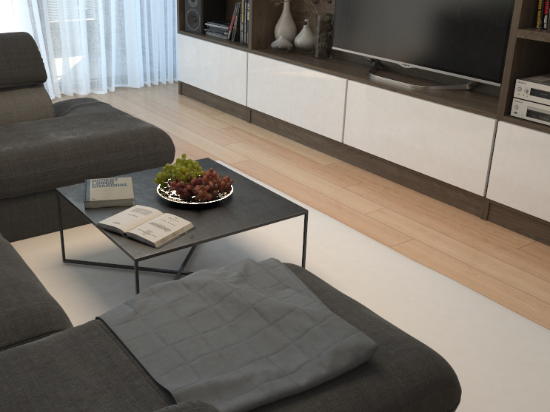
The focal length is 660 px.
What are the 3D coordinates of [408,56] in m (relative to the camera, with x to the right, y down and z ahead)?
(0.74, -0.83, 3.63)

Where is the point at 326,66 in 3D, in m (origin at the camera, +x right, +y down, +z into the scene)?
(0.31, -0.85, 3.99)

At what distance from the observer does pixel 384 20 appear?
3.71 meters

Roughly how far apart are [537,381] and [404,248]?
0.94 meters

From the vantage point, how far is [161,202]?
245 centimetres

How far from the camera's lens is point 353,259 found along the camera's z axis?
110 inches

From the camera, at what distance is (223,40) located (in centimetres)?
481

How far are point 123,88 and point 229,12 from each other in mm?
1161

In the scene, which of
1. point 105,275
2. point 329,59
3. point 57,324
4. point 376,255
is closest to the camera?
point 57,324

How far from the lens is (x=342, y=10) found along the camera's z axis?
3958mm

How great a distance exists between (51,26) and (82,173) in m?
2.65

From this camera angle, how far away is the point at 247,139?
4.34m

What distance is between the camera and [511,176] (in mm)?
3059

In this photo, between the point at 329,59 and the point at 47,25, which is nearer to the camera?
the point at 329,59

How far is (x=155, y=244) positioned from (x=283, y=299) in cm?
63

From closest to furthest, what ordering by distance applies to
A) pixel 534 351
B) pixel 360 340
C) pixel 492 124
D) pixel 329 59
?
1. pixel 360 340
2. pixel 534 351
3. pixel 492 124
4. pixel 329 59

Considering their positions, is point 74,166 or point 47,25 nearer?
point 74,166

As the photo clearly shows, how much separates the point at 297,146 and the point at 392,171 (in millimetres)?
782

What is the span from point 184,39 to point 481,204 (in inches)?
113

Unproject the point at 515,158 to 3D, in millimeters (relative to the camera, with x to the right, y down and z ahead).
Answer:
(1091, -216, 3021)

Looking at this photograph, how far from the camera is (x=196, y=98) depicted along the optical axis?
17.2 feet

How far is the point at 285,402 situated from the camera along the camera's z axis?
1.34 m

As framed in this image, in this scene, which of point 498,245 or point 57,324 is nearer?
point 57,324
